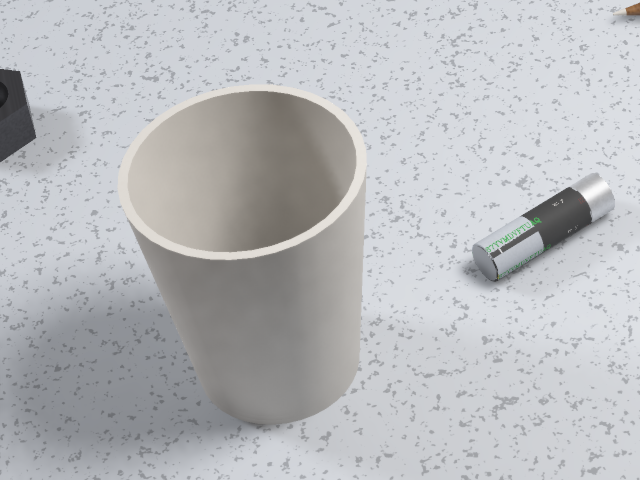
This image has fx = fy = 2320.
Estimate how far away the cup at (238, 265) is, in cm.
73.6
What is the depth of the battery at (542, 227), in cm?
77.3
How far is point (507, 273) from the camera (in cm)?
75.8
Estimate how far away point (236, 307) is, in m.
0.680
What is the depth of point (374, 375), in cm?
74.0
